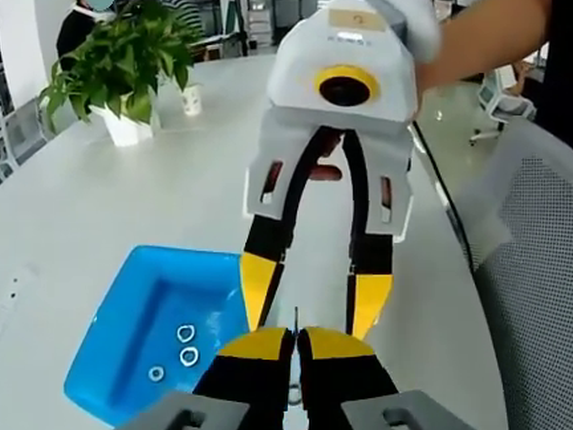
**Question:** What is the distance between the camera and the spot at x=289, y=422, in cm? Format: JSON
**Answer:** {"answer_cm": 16.8}

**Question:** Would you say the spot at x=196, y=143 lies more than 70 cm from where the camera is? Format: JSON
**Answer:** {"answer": false}

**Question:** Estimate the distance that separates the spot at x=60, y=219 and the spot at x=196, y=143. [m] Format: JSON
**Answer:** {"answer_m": 0.315}

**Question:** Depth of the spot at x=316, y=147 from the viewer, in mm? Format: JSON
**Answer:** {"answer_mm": 162}

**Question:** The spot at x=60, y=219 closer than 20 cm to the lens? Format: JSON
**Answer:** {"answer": false}

